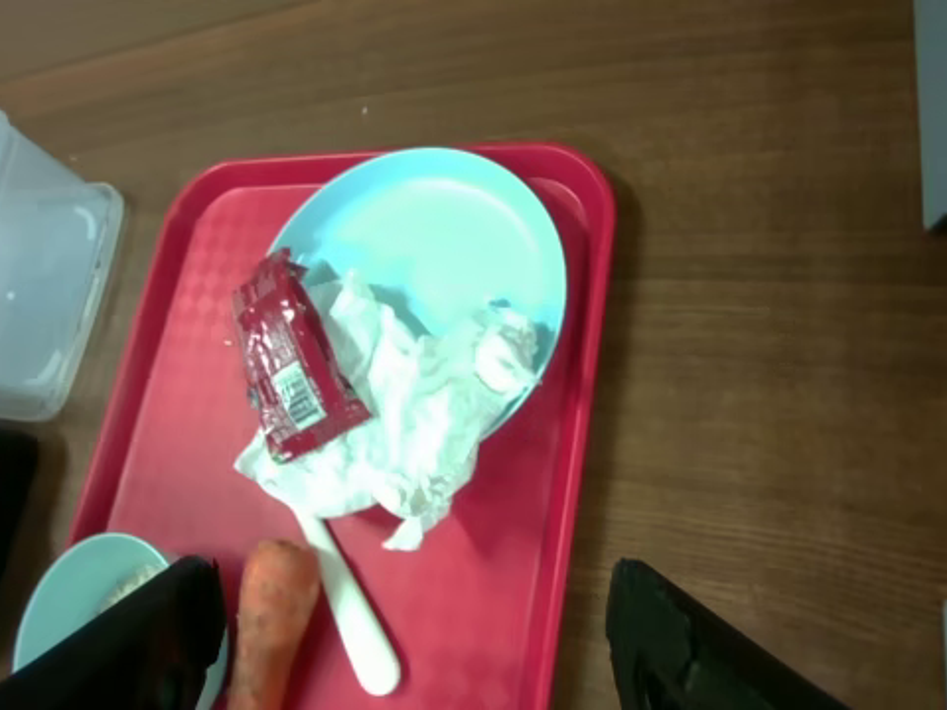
Operator: Which image half, right or left, should the arm drop a lid in so it is on the other side from the red wrapper?
Robot: right
Operator: If something struck the red wrapper on its right as seen in the photo, would the red wrapper move toward the edge or the middle of the frame?
Robot: the edge
